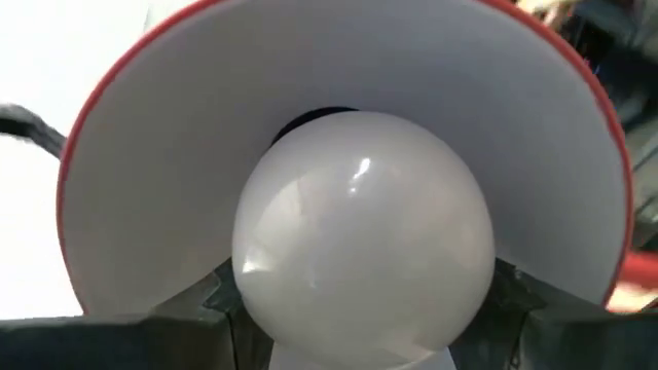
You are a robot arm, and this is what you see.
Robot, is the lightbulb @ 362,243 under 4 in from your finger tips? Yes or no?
yes
